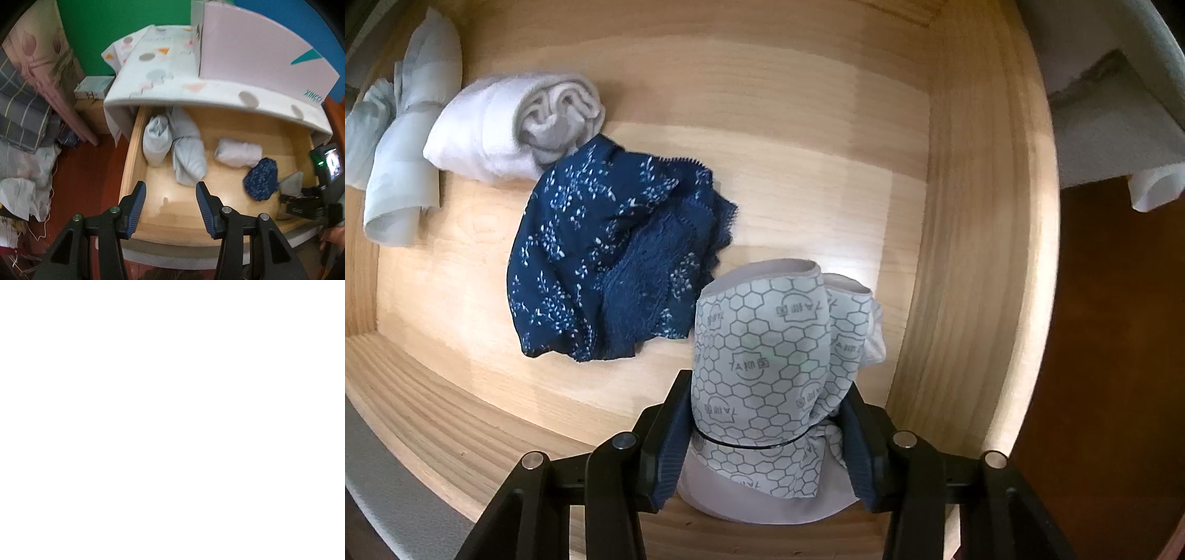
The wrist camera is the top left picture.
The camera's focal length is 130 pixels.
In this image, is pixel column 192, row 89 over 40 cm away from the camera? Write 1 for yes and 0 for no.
0
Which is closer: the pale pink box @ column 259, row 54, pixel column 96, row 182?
The pale pink box @ column 259, row 54
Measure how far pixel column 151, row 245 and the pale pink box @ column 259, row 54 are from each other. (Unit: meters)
0.283 m
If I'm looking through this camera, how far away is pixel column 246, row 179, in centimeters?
23.2 cm
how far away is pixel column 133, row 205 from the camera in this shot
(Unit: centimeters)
8.4 cm
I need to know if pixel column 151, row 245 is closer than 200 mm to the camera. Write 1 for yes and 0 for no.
1
